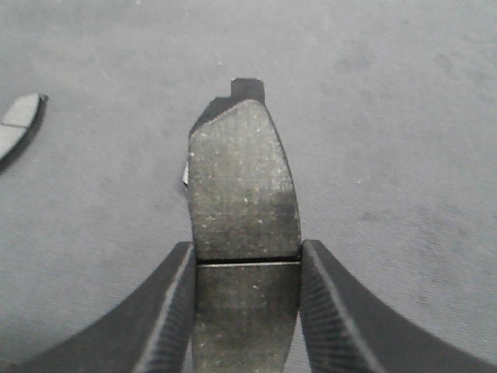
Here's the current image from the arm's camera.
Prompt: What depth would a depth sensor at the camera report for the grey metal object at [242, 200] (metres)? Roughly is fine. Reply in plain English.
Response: From the viewpoint of this photo, the grey metal object at [242, 200] is 0.12 m away.

